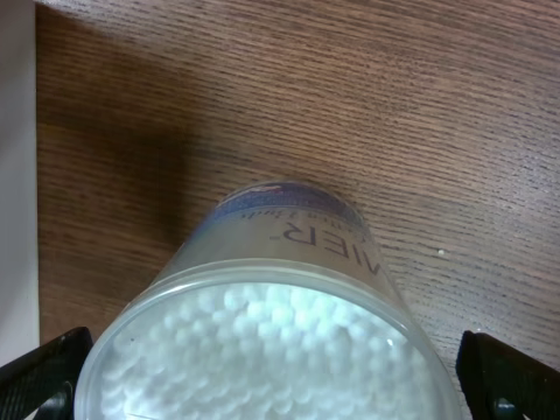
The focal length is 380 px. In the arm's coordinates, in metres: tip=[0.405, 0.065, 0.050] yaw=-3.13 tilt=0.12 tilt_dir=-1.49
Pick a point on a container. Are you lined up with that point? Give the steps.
Container: at (267, 333)
Spot straight below the gripper: (285, 347)
Gap right in the image ≈ -0.004 m
Gap up in the image ≈ 0.017 m
Image right, in the arm's axes = (cos(yaw), sin(yaw)) = (cos(-3.13), sin(-3.13)) = (-1.000, -0.012)
Image up, in the arm's axes = (-sin(yaw), cos(yaw)) = (0.012, -1.000)
Move = gap right × image right + gap up × image up = -0.004 × (-1.000, -0.012) + 0.017 × (0.012, -1.000) = (0.004, -0.017) m
Target = tip + move = (0.405, 0.065) + (0.004, -0.017) = (0.409, 0.048) m
Distance to move = √(0.004² + (-0.017)²) = 0.017 m
Lined up (within 0.02 m)? 0.017 < 0.02, so yes
